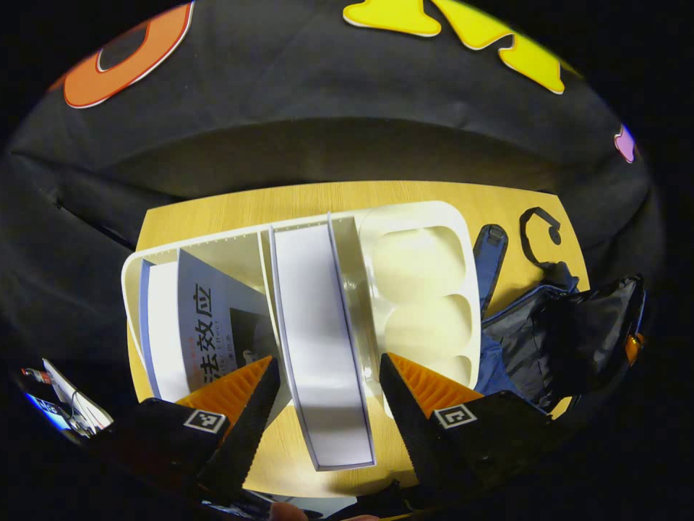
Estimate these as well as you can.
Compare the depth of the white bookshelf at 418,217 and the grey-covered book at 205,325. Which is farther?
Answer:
The white bookshelf is further away.
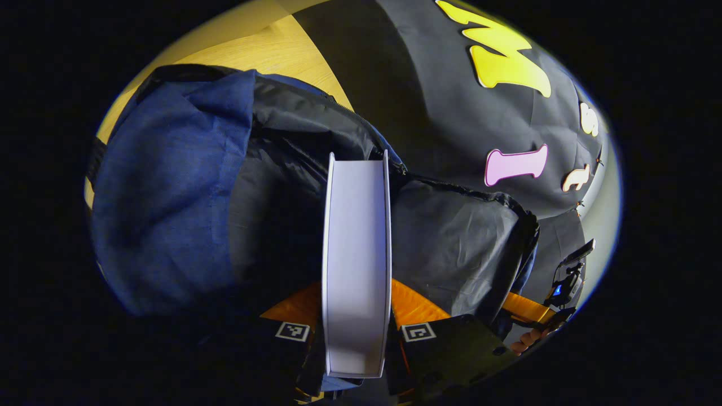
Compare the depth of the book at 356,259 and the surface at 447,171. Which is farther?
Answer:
The surface at 447,171 is further away.
